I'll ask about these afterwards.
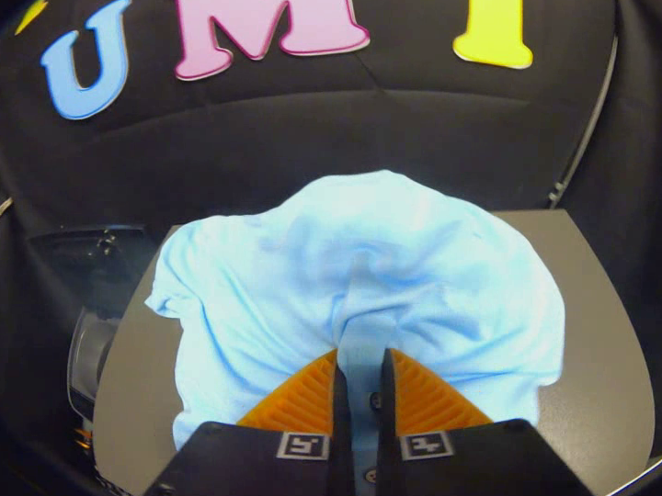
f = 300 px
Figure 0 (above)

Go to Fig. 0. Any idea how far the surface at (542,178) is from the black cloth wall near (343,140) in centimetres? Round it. about 47 cm
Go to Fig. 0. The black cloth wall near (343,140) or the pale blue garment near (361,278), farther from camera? the black cloth wall
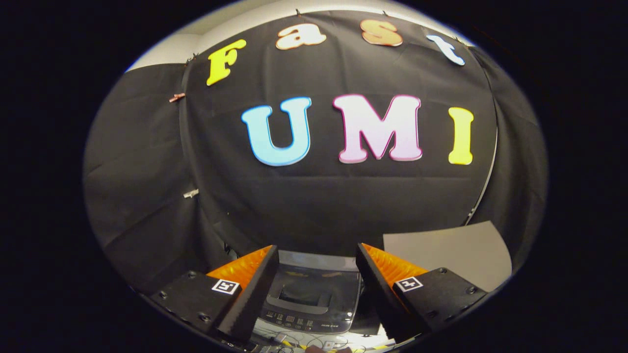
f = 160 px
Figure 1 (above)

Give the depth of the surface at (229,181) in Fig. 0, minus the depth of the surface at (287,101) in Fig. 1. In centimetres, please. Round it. 35 cm
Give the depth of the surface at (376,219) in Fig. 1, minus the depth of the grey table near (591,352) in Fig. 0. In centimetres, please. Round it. 18 cm
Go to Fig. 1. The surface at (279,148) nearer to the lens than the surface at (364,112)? no
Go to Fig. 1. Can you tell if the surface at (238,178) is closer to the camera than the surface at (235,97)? no
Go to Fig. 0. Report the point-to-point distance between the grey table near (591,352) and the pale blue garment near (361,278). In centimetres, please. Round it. about 16 cm
